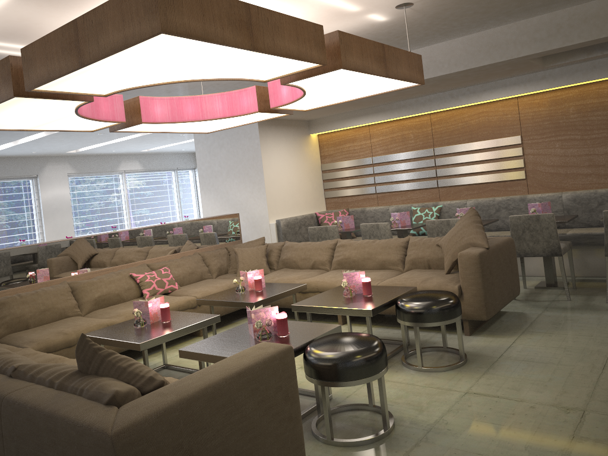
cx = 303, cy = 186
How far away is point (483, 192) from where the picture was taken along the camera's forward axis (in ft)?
20.8

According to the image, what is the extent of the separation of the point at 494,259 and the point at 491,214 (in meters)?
2.34

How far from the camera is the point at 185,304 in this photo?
4529 millimetres

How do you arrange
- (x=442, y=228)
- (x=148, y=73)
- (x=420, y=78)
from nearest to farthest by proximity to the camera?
(x=148, y=73)
(x=420, y=78)
(x=442, y=228)

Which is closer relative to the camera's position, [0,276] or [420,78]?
[420,78]

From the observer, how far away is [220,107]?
4530 millimetres

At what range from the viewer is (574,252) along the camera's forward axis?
17.6 ft

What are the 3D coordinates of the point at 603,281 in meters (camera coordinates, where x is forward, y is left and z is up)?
(5.05, -2.88, -0.91)

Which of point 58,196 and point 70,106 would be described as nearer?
point 70,106

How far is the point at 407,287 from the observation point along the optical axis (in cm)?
384

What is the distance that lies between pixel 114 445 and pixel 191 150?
1243 centimetres

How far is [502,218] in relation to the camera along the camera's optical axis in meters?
6.06

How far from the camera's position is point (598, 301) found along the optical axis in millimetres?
4379

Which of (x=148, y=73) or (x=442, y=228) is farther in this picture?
(x=442, y=228)

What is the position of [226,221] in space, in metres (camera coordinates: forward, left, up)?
(6.17, 0.91, -0.41)

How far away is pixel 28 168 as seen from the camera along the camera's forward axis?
10.8m

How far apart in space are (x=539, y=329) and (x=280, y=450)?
262 cm

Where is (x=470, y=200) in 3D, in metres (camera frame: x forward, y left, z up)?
(6.28, -1.99, -0.17)

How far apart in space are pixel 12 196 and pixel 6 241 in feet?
2.99

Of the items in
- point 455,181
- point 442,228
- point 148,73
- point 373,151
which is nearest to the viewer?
point 148,73

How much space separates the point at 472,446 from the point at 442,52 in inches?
152

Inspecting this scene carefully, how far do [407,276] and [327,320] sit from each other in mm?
918

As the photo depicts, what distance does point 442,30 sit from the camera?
4.78 meters
